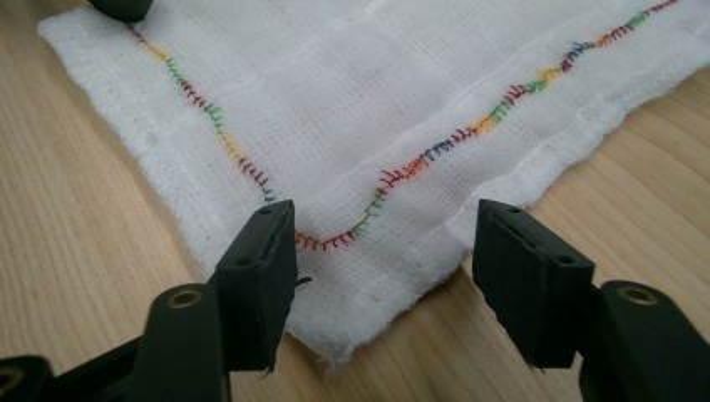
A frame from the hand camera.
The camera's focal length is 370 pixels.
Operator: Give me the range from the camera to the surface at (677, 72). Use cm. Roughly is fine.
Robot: 15cm
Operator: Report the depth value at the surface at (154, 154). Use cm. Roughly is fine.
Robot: 12cm
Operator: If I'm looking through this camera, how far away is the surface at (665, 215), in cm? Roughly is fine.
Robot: 12cm
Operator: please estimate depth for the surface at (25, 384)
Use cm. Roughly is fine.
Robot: 5cm
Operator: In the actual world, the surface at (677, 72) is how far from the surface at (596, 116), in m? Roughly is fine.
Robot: 0.04m
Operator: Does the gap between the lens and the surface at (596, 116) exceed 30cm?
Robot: No
